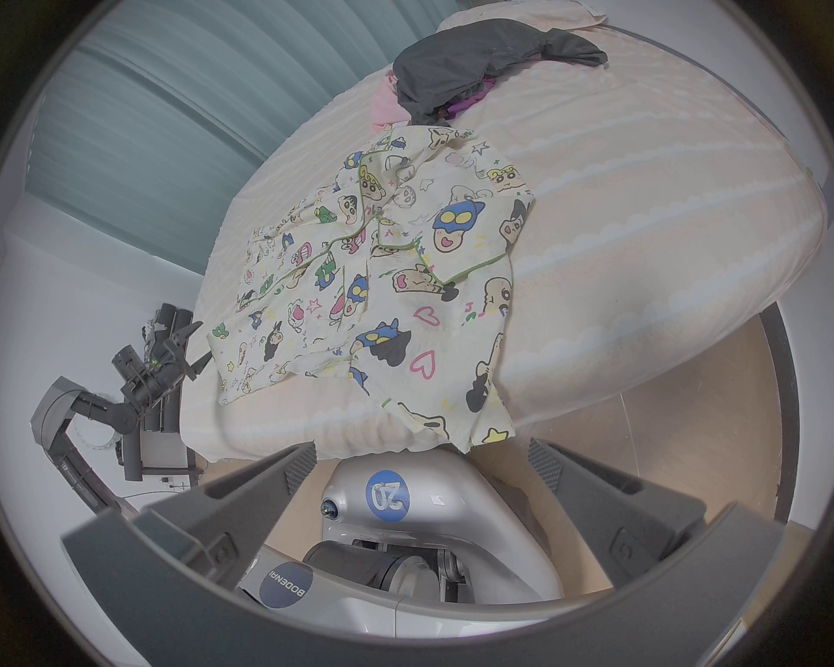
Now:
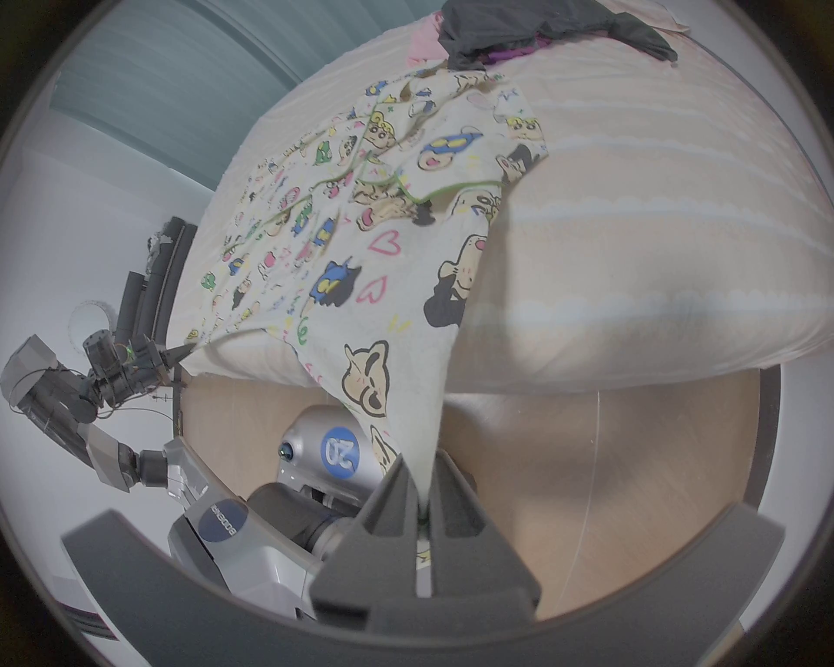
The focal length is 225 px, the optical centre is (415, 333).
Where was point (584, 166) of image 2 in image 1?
[567, 207]
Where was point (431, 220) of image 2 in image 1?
[457, 293]
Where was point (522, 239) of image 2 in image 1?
[535, 288]
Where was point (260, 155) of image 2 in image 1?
[248, 236]
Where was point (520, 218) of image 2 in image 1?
[528, 269]
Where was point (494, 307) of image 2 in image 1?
[528, 353]
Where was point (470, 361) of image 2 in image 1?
[518, 403]
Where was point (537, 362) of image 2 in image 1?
[574, 389]
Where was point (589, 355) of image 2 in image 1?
[614, 370]
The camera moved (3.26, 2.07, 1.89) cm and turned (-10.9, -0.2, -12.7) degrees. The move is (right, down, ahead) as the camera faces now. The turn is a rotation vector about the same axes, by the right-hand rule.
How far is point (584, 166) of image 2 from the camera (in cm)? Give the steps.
In image 1: (567, 207)
Lens distortion: too large to triangulate
Depth by eye ≈ 12.8 cm
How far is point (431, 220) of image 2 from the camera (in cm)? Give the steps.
In image 1: (457, 293)
Lens distortion: small
Without the rotation = (457, 293) rotated by (10.9, 0.2, 12.7) degrees = (473, 258)
Disparity in x = 473 - 431 = 42 px
Pixels from centre = 473 - 415 = 58 px
Depth = (focal length × move right - pixels from centre × move ahead) / disparity = (225 × 3.26 - 58 × 1.89) / 42 = (733.5 - 109.62) / 42 = 623.88 / 42 = 14.9 cm
